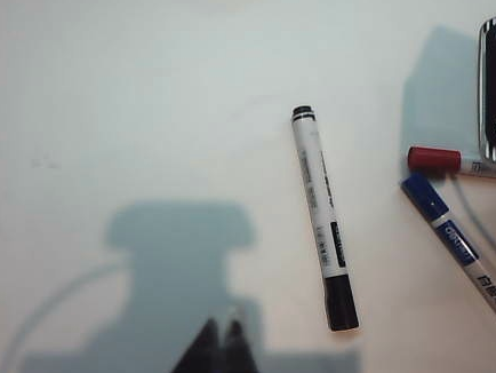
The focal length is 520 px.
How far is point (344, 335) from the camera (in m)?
0.320
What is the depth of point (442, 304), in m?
0.326
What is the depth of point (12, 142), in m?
0.355
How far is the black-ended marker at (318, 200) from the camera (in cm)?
32.8
